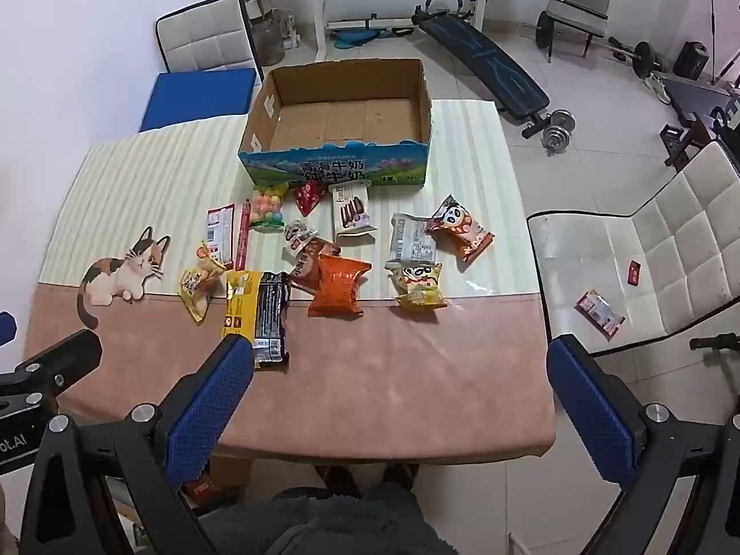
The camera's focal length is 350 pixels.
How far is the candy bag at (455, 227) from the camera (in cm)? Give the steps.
True span ≈ 9.9 cm
Opposite edges: (437, 210), (481, 251)
Apparent span = √((481 - 437)² + (251 - 210)²) = 60 px
Distance from the camera = focal length · true span / apparent span = 350 · 9.9 / 60 = 57.8 cm
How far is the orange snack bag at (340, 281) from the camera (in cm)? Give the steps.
True span ≈ 8.7 cm
Opposite edges: (335, 313), (345, 257)
Apparent span = √((345 - 335)² + (313 - 257)²) = 57 px
Distance from the camera = focal length · true span / apparent span = 350 · 8.7 / 57 = 53.4 cm
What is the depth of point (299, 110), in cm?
73.6
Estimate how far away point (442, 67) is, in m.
1.959
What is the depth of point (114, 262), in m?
0.571
